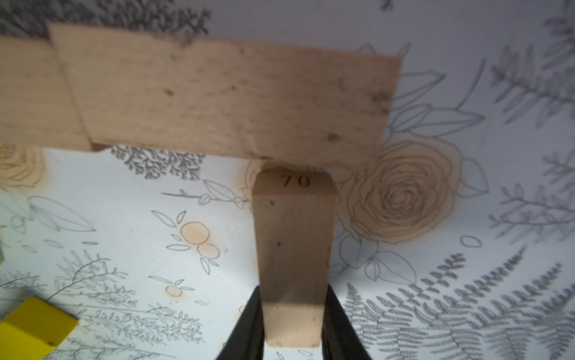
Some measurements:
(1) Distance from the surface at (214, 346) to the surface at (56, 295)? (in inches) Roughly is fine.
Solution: 4
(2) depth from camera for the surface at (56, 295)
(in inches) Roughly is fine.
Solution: 5
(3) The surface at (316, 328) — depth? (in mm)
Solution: 86
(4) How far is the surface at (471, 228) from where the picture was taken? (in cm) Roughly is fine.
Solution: 8
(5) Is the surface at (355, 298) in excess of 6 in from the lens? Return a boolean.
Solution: False
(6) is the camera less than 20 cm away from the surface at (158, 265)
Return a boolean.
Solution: True
